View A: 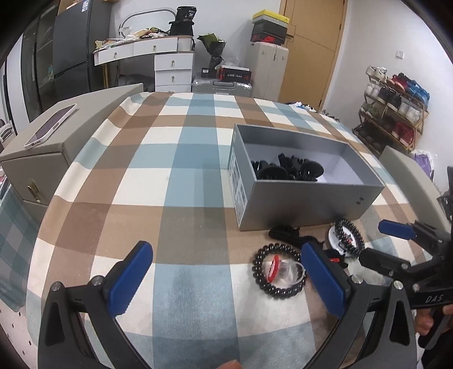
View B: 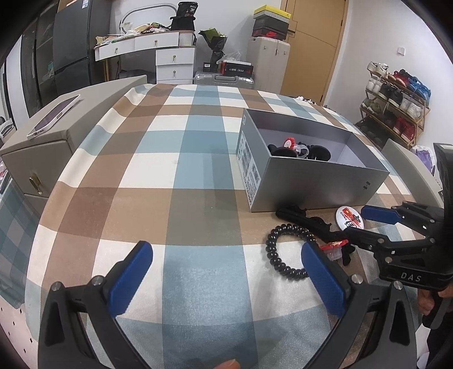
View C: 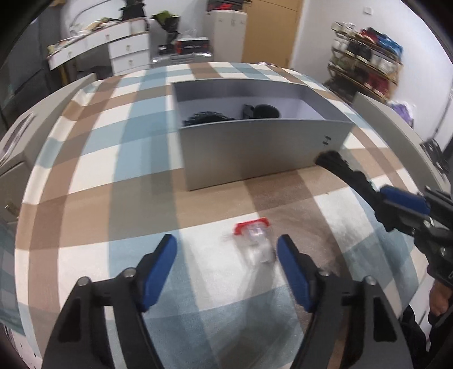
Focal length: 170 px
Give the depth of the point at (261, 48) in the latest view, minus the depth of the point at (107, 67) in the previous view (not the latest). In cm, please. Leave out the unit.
51.8
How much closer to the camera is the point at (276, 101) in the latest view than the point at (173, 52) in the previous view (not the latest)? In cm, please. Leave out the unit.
85.4
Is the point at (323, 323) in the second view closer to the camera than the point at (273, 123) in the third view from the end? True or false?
true
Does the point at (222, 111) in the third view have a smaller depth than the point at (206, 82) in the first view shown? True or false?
true
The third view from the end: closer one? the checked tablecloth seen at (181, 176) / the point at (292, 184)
point at (292, 184)
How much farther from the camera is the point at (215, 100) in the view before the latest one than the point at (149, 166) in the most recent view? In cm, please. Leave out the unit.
20.6
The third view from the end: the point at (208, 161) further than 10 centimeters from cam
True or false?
true
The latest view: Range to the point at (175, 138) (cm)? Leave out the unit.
19.2
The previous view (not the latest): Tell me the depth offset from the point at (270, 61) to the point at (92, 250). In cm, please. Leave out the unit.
-105.9
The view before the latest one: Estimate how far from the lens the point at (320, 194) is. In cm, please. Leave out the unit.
15.8
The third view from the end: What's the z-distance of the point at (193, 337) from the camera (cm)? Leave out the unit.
9.4
